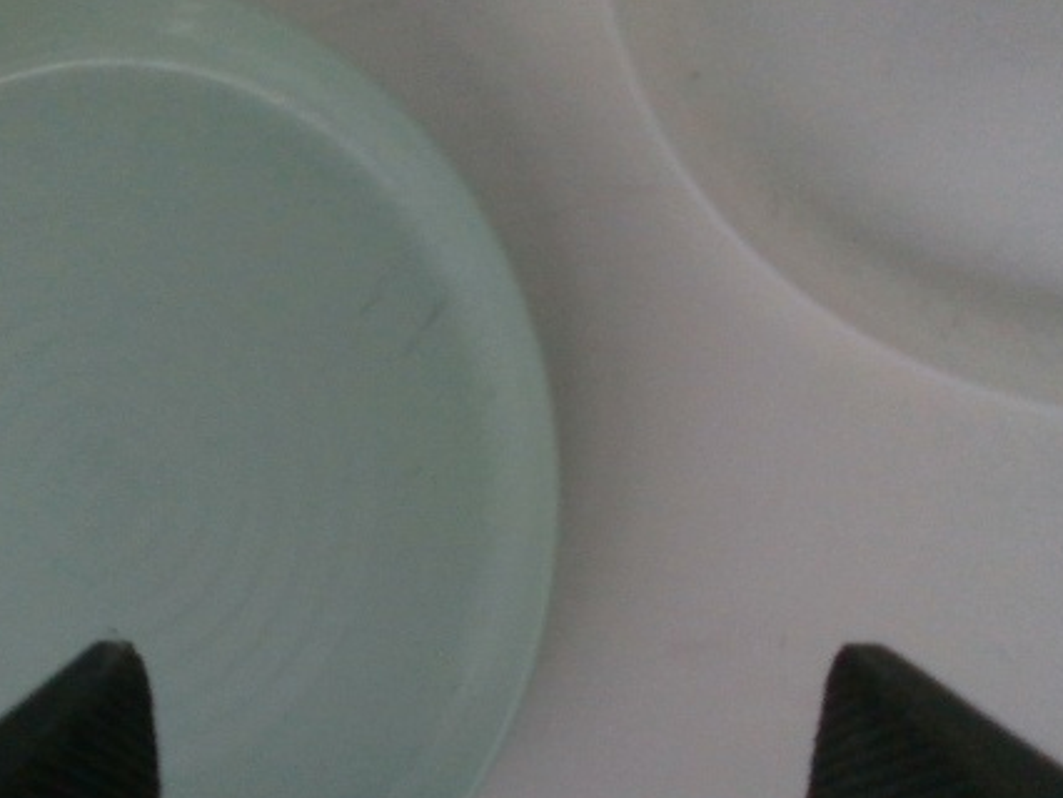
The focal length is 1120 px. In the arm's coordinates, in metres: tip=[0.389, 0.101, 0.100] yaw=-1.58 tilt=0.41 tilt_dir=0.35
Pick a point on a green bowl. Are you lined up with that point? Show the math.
Green bowl: pixel (93, 437)
Where the gripper would land: (521, 636)
Error right in the picture ≈ -0.083 m
Error up in the picture ≈ 0.036 m
Picture right, in the arm's axes = (cos(yaw), sin(yaw)) = (cos(-1.58), sin(-1.58)) = (-0.009, -1.000)
Picture up, in the arm's axes = (-sin(yaw), cos(yaw)) = (1.000, -0.009)
Move = error right × picture right + error up × picture up = -0.083 × (-0.009, -1.000) + 0.036 × (1.000, -0.009) = (0.037, 0.083) m
Target = tip + move = (0.389, 0.101) + (0.037, 0.083) = (0.426, 0.184) m
Length of the move = √(0.037² + 0.083²) = 0.091 m
Lined up (within 0.02 m)? 0.091 ≥ 0.02, so no
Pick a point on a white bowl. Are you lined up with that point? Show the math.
White bowl: pixel (966, 163)
Where the gripper would land: (521, 636)
Error right in the picture ≈ 0.075 m
Error up in the picture ≈ 0.082 m
Picture right, in the arm's axes = (cos(yaw), sin(yaw)) = (cos(-1.58), sin(-1.58)) = (-0.009, -1.000)
Picture up, in the arm's axes = (-sin(yaw), cos(yaw)) = (1.000, -0.009)
Move = error right × picture right + error up × picture up = 0.075 × (-0.009, -1.000) + 0.082 × (1.000, -0.009) = (0.081, -0.076) m
Target = tip + move = (0.389, 0.101) + (0.081, -0.076) = (0.470, 0.025) m
Length of the move = √(0.081² + (-0.076)²) = 0.111 m
Lined up (within 0.02 m)? 0.111 ≥ 0.02, so no
